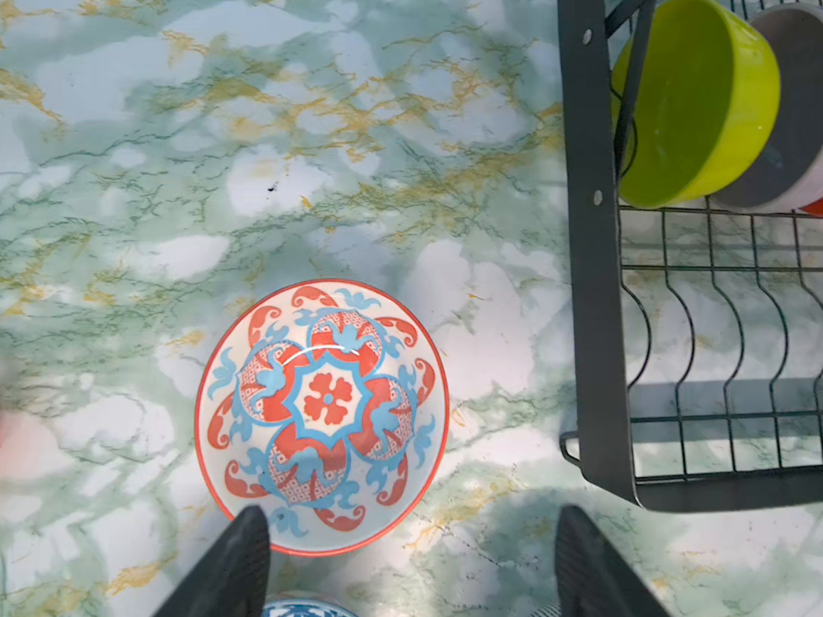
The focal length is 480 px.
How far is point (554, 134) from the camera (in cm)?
34.5
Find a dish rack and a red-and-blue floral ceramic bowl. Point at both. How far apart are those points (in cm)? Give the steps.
Dish rack: at (800, 352), depth ≈ 35.6 cm
Red-and-blue floral ceramic bowl: at (321, 397), depth ≈ 28.0 cm
Difference across the image ≈ 34.4 cm
Depth difference = 35.6 - 28.0 = 7.6 cm
Straight-line distance = sqrt(difference across the image^2 + depth difference^2) = sqrt(34.4^2 + 7.6^2) = 35.2 cm
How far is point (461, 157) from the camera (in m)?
0.329
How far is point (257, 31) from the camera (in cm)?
31.4
